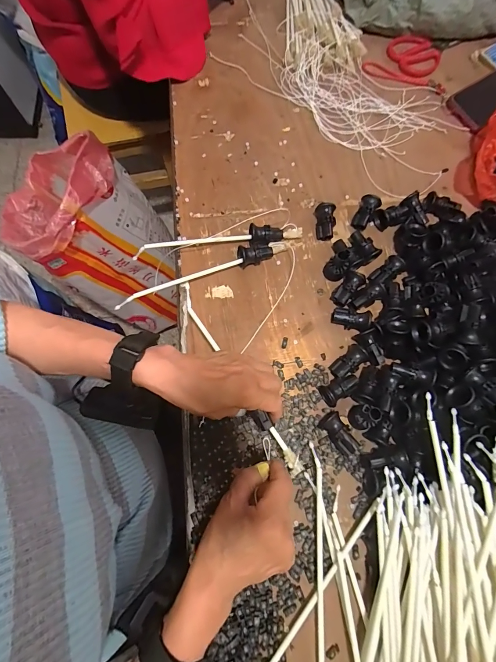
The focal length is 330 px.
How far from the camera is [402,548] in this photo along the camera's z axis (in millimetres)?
343

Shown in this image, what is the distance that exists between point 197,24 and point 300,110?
22.7 centimetres

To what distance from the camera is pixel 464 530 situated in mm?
320

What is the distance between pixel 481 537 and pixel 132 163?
983mm

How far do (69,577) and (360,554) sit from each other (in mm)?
304

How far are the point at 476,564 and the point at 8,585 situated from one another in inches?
14.62

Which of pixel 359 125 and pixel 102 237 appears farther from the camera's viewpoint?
pixel 102 237

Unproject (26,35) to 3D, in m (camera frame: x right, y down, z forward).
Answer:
(-0.629, -0.840, 0.934)

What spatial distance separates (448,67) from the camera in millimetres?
582

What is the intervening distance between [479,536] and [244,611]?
0.245 meters

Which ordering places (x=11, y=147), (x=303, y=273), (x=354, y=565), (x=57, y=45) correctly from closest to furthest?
1. (x=354, y=565)
2. (x=303, y=273)
3. (x=57, y=45)
4. (x=11, y=147)

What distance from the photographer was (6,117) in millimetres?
1191

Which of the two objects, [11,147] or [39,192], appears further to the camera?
[11,147]

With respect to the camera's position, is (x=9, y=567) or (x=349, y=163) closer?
(x=9, y=567)

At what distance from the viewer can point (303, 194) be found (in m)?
0.501

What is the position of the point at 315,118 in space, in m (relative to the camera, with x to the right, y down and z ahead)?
(0.110, -0.347, 0.538)

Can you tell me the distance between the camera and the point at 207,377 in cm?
31.2

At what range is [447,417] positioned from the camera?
36.9cm

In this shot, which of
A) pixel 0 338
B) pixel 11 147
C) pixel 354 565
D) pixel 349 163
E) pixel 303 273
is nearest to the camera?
pixel 0 338

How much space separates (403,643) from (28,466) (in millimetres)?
373

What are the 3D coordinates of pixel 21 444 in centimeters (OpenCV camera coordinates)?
(-13.9, 6.9, 20.1)

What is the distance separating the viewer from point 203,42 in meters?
0.574

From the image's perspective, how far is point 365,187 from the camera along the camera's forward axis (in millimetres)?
509
